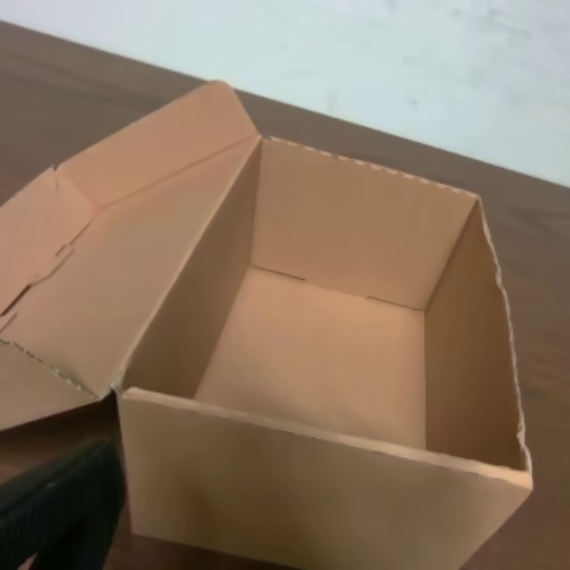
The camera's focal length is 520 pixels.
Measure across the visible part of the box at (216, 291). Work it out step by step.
Physical size ≈ 21.7 cm
Edge pixels: (159, 538), (254, 128)
Size in pixels = sqrt((254 - 159)^2 + (538 - 128)^2) = 421 px
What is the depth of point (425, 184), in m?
0.31
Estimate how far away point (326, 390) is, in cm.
29.7
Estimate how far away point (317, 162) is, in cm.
30.3
